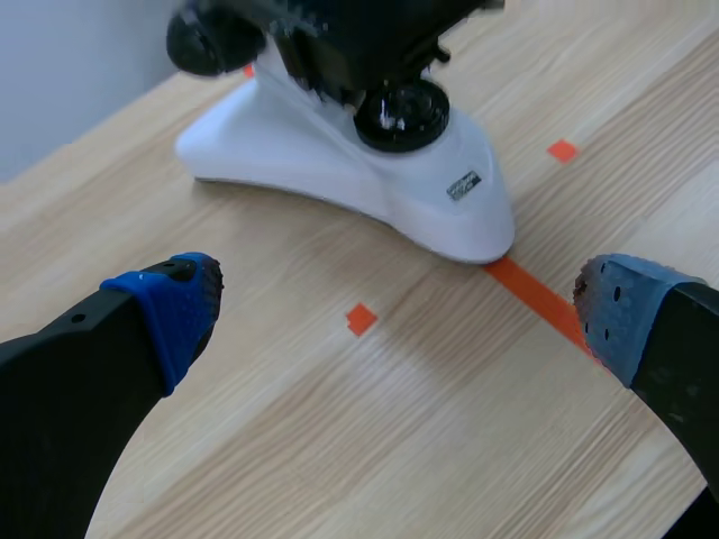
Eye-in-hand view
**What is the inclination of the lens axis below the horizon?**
58°

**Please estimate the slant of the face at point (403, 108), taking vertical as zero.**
76°

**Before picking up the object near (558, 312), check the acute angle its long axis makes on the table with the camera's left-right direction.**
50°

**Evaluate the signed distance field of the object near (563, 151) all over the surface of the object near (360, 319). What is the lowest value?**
7.7 inches

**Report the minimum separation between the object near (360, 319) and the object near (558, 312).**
3.4 inches

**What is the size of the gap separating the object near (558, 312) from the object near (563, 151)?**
4.0 inches

